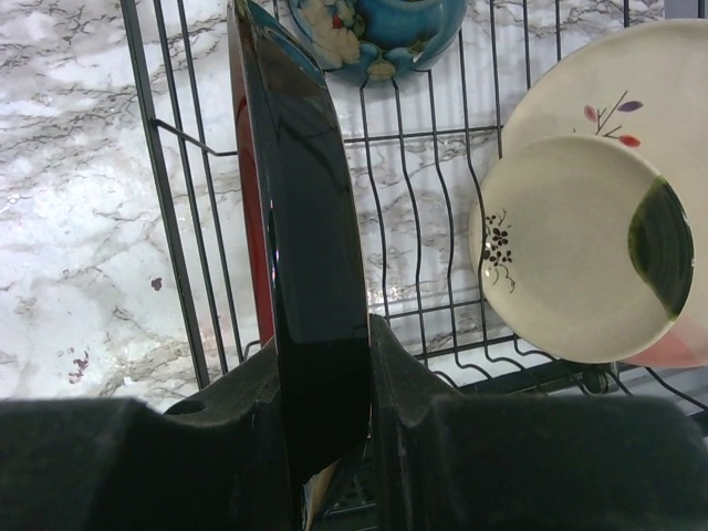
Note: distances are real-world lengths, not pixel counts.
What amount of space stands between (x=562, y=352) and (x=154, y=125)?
28.4cm

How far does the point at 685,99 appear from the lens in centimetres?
24.1

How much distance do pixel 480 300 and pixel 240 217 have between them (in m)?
0.205

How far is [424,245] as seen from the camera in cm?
35.2

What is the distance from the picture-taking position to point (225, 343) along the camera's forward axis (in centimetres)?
33.1

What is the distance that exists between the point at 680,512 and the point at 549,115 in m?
0.320

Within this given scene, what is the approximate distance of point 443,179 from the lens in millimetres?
343

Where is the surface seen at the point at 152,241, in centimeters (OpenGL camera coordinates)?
(-14.7, 1.9, -31.0)

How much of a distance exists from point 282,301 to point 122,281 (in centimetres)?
26.8

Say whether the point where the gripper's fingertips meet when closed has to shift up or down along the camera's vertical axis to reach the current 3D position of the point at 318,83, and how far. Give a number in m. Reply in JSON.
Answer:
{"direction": "up", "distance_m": 0.064}

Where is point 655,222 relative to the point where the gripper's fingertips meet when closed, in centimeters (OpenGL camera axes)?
(17.1, 4.5, -8.9)

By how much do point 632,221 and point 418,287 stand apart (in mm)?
157

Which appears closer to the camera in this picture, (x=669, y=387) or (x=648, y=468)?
(x=648, y=468)

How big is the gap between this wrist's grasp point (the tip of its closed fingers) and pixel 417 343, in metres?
0.223

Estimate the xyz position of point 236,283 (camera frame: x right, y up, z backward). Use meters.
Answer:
(-0.091, -0.012, -0.326)

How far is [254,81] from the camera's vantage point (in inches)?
3.65

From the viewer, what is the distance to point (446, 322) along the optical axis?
364mm

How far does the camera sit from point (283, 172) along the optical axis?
91 millimetres

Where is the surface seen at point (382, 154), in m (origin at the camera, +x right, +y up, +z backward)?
(0.019, 0.087, -0.334)

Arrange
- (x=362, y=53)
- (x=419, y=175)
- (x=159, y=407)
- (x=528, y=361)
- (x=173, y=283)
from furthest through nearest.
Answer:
(x=528, y=361)
(x=419, y=175)
(x=173, y=283)
(x=362, y=53)
(x=159, y=407)

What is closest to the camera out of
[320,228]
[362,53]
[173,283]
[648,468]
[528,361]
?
[648,468]

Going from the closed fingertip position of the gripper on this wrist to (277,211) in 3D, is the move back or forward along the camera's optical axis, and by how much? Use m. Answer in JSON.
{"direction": "back", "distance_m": 0.060}

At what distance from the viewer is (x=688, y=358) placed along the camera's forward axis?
0.257 m

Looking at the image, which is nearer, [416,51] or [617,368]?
[416,51]

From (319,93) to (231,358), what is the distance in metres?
0.270

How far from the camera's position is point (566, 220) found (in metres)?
0.289

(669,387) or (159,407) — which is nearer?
(159,407)
